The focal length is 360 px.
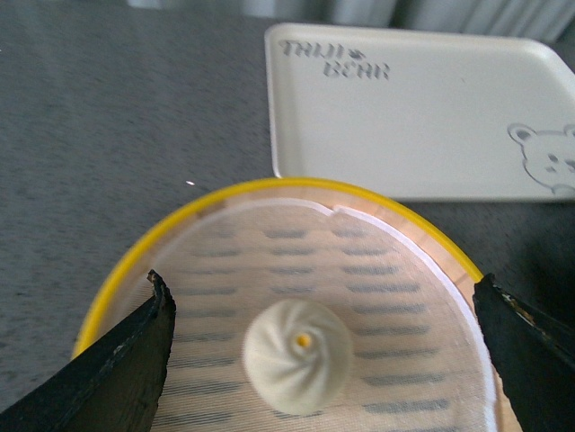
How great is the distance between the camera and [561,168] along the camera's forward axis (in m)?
0.371

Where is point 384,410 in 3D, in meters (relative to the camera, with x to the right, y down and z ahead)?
(0.054, 0.104, 0.195)

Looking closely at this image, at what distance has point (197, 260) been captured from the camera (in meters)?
0.227

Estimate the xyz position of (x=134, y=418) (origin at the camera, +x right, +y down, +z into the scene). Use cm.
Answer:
(-3.4, 4.4, 7.9)

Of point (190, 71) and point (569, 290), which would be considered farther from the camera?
point (190, 71)

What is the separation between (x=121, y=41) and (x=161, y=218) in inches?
10.53

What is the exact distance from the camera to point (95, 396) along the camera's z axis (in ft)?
0.215

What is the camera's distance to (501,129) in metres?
0.400

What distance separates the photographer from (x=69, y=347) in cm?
22.0

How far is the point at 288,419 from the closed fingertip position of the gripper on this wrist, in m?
0.119

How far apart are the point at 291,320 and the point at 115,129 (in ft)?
0.851

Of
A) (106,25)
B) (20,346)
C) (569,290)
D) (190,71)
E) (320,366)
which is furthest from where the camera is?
(106,25)

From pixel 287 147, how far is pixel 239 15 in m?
0.261

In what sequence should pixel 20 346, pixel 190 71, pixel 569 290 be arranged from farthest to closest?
pixel 190 71 → pixel 569 290 → pixel 20 346

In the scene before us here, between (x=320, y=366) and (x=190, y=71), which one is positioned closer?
(x=320, y=366)

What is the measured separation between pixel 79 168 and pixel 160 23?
255mm

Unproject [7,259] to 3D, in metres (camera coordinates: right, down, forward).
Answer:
(-0.195, 0.027, 0.247)

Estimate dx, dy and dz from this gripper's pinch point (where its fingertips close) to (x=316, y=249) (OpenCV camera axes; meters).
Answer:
(0.011, -0.002, 0.145)

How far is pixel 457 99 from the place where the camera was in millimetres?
428

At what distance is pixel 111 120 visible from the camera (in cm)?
34.0

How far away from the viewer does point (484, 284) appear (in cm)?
9.7

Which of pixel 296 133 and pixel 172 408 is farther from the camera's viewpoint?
pixel 296 133

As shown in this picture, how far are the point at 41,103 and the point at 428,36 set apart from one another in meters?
0.482

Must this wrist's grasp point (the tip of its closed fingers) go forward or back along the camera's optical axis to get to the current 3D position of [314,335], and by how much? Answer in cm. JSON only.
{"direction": "forward", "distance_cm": 7.9}

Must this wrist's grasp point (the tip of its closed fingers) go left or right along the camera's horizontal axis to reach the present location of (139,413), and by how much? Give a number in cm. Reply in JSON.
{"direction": "left", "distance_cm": 4.3}

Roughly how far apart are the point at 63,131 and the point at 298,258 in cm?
25.1

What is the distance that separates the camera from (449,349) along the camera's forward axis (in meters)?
0.215
